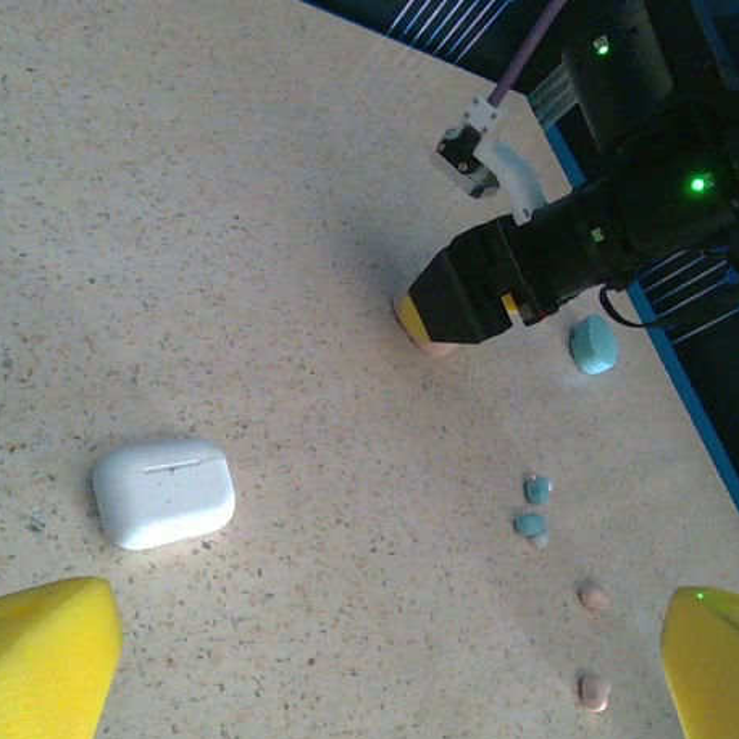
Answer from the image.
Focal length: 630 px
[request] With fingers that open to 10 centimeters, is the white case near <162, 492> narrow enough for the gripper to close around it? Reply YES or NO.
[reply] YES
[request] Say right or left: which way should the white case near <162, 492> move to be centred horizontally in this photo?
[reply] Right
